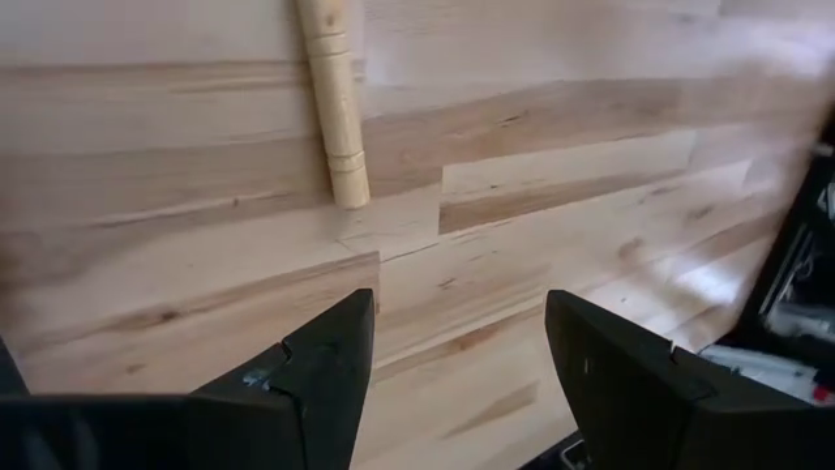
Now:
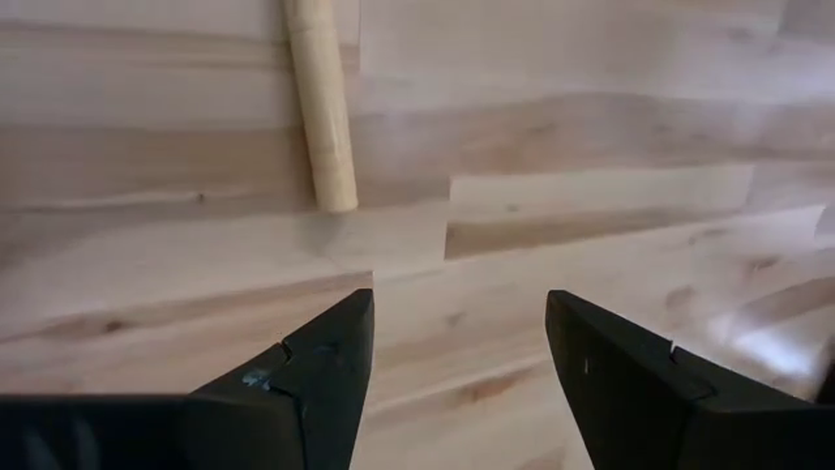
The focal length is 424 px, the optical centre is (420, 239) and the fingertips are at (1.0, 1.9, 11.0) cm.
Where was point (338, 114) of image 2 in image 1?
[354, 125]
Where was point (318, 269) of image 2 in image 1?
[334, 254]
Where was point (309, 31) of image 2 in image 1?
[327, 57]
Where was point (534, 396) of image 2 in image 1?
[511, 340]
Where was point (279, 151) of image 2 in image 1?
[300, 157]
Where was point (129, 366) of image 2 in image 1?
[182, 347]
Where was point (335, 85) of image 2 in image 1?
[350, 100]
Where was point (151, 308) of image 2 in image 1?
[198, 298]
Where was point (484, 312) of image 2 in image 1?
[471, 276]
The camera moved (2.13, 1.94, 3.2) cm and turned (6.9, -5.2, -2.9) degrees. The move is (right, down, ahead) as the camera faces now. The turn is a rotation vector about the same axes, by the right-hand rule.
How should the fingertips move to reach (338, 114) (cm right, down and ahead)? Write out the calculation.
In image 1: (354, 125)
Lens distortion: small
Without the rotation = (354, 125) rotated by (-6.9, 5.2, 2.9) degrees = (399, 177)
Shift in y = 177 - 114 = 63 px
Pixels from centre = 177 - 239 = -62 px
Depth = (focal length * move down - pixels from centre * move ahead) / shift = (424 * 1.94 - (-62) * 3.2) / 63 = (822.56 - (-198.4)) / 63 = 1020.96 / 63 = 16.2 cm
Right of the camera = (x - centre x) * depth / focal length = (338 - 420) * 16.2 / 424 = -3.1 cm
Down from the camera = (y - centre y) * depth / focal length = (114 - 239) * 16.2 / 424 = -4.8 cm
Offset = (right, down, depth) - fingertips = (-3.1, -4.8, 16.2) - (1.0, 1.9, 11.0) = (-4.1, -6.7, 5.2) cm
Is that point where the fingertips would close? no
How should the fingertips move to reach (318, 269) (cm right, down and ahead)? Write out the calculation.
In image 1: (334, 254)
Lens distortion: small
Without the rotation = (334, 254) rotated by (-6.9, 5.2, 2.9) degrees = (371, 302)
Shift in x = 371 - 318 = 53 px
Pixels from centre = 371 - 420 = -49 px
Depth = (focal length * move right - pixels from centre * move ahead) / shift = (424 * 2.13 - (-49) * 3.2) / 53 = (903.12 - (-156.8)) / 53 = 1059.92 / 53 = 20.0 cm
Right of the camera = (x - centre x) * depth / focal length = (318 - 420) * 20.0 / 424 = -4.8 cm
Down from the camera = (y - centre y) * depth / focal length = (269 - 239) * 20.0 / 424 = 1.4 cm
Offset = (right, down, depth) - fingertips = (-4.8, 1.4, 20.0) - (1.0, 1.9, 11.0) = (-5.8, -0.5, 9.0) cm
Is that point where the fingertips would close? no
